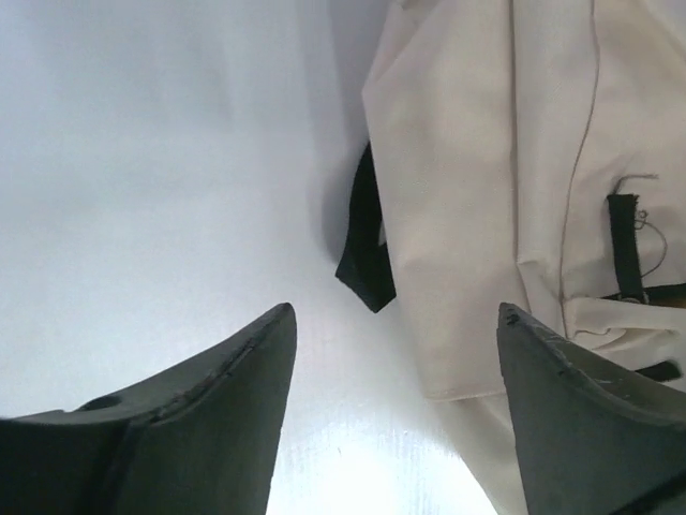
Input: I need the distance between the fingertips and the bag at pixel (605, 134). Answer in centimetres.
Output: approx 12.2 cm
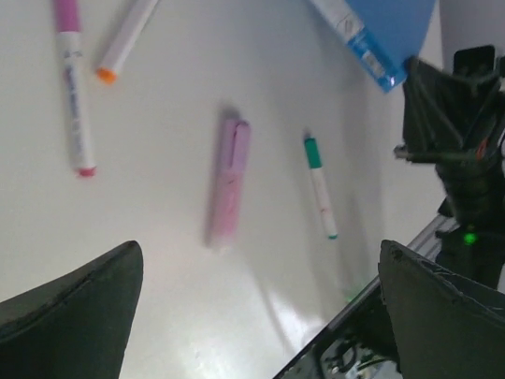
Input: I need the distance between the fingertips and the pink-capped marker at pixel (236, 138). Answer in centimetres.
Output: approx 20.0 cm
